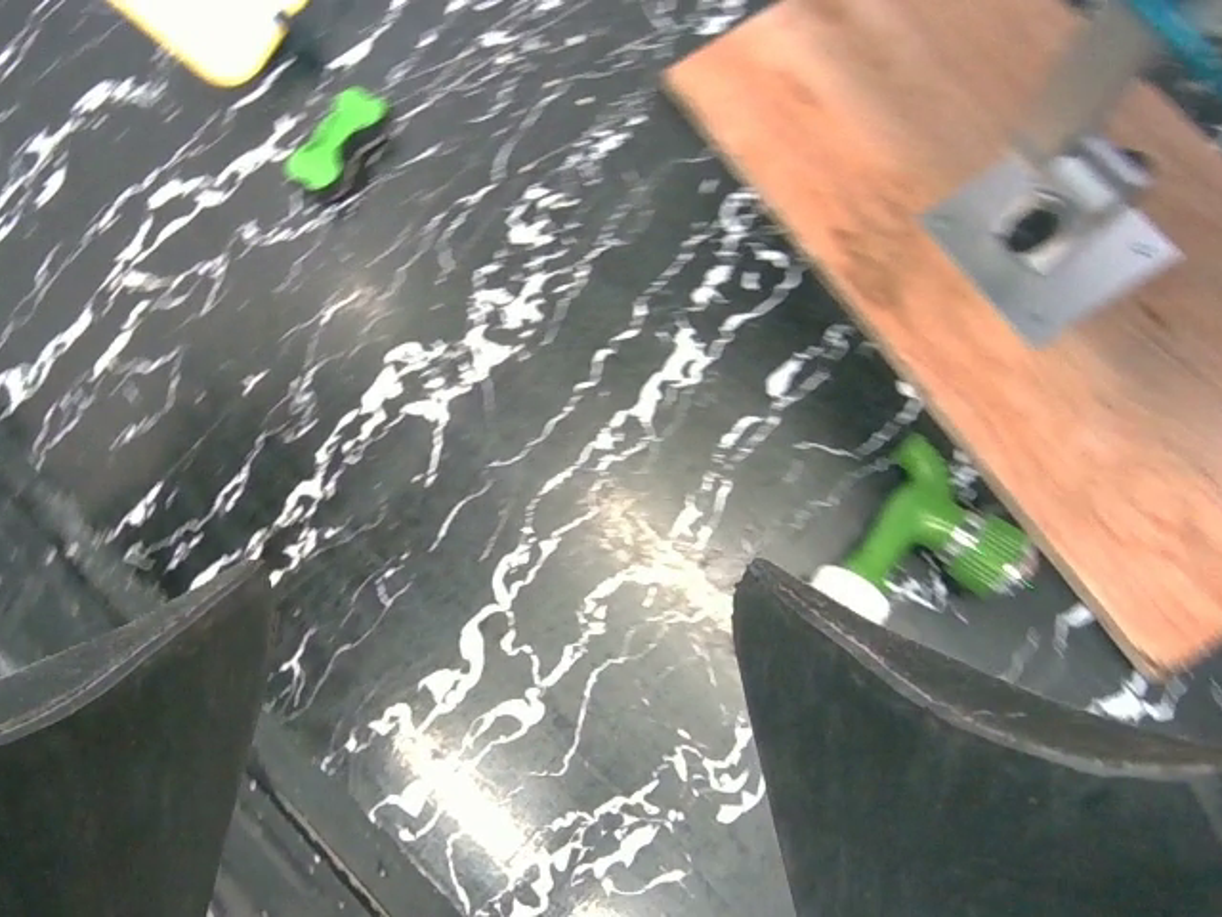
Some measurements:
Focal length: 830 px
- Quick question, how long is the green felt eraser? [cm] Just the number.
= 7.7
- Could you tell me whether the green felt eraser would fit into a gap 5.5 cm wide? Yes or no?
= yes
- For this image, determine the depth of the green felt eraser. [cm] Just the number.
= 53.2
